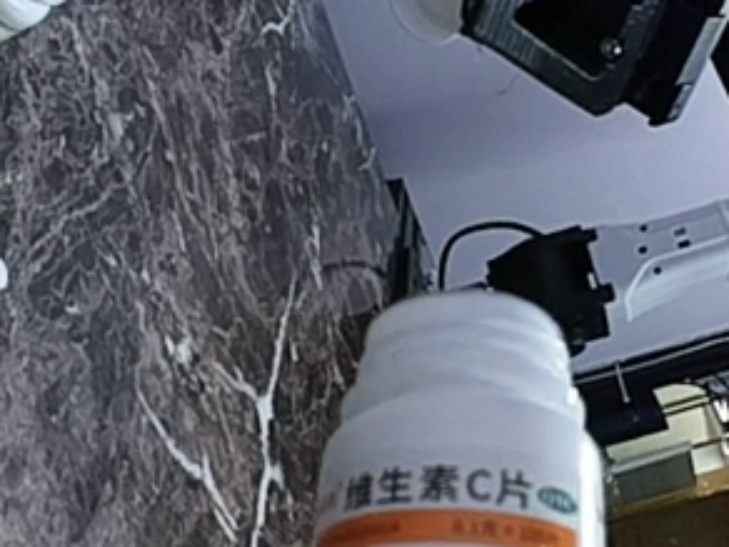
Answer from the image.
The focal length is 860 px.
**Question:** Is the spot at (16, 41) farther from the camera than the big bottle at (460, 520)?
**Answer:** Yep.

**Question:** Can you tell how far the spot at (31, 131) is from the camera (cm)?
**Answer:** The depth is 23.1 cm.

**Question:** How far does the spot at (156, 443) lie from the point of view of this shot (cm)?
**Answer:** The spot at (156, 443) sits about 25.8 cm away.

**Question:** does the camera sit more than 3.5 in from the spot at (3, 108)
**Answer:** Yep.

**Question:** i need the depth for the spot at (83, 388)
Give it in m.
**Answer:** I'd estimate 0.229 m.

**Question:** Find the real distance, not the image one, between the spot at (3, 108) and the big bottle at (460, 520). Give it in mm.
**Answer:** Around 188 mm, point to point.

